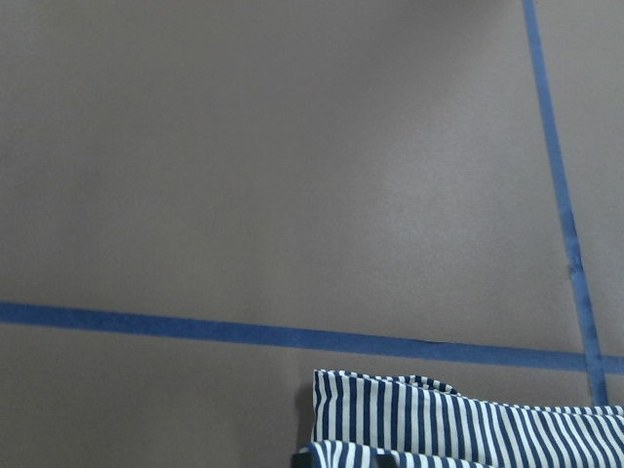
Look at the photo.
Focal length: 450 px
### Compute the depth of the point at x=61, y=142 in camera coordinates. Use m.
Somewhere near 0.259 m.

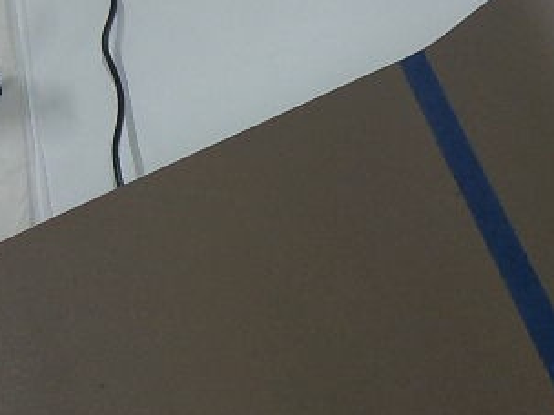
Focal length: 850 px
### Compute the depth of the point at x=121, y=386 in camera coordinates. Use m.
Somewhere near 0.300 m.

